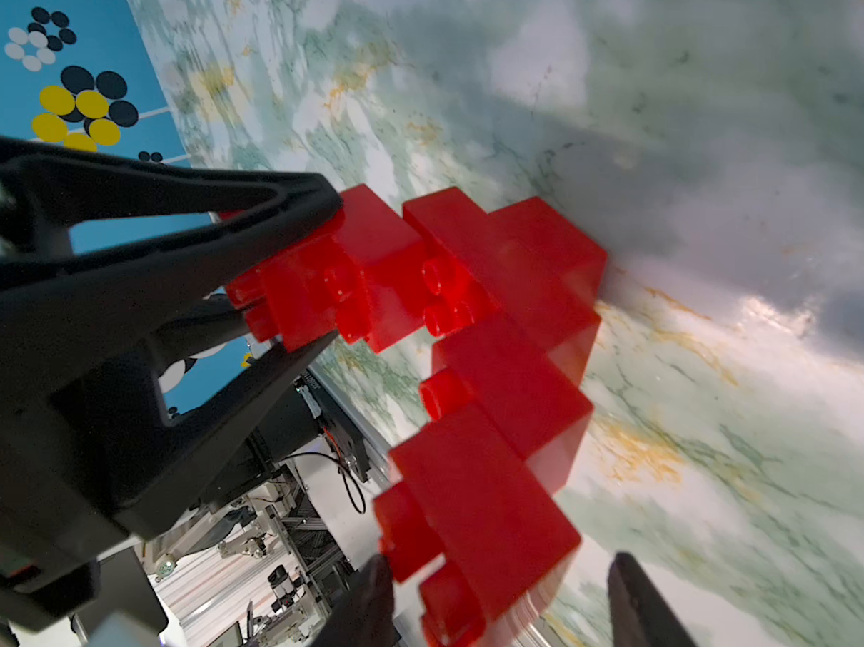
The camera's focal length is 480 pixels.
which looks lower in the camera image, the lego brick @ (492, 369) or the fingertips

the fingertips

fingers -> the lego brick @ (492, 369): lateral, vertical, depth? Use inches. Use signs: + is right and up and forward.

(0.0, 1.3, 0.8)

